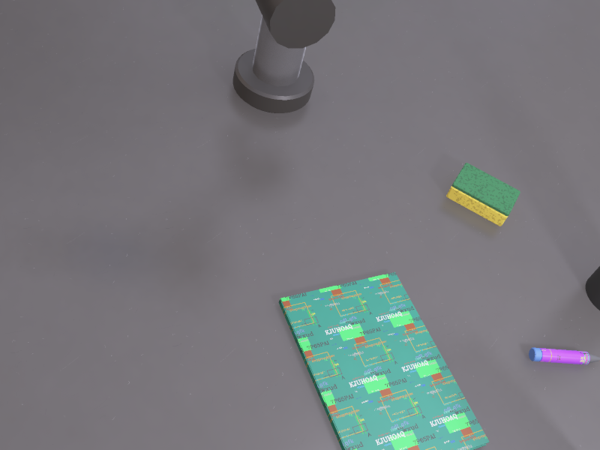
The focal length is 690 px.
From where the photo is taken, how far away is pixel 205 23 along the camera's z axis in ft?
3.913

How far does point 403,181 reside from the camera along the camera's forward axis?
104.5 cm

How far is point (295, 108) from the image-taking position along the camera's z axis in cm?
108.5

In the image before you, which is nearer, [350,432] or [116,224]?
[350,432]

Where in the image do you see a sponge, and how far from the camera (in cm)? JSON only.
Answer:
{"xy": [483, 194], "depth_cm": 101.8}

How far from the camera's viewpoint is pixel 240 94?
1.080m

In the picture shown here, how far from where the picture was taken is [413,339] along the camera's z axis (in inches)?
33.70

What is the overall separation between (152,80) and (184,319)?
43.0cm

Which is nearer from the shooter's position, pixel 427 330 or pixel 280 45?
pixel 427 330

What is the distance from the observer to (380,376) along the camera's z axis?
0.813 meters

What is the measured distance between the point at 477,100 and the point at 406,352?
1.824ft

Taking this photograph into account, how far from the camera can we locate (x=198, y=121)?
1.036 meters

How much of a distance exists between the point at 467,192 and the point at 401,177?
101mm

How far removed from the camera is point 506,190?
1.034 metres

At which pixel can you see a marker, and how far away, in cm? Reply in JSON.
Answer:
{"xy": [562, 356], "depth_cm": 87.8}

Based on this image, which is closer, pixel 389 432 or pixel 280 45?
pixel 389 432

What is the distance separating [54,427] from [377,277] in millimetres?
427

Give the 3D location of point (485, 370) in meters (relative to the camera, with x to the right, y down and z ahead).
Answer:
(0.230, 0.180, 0.860)

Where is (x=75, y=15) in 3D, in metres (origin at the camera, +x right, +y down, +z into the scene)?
(-0.368, -0.343, 1.135)
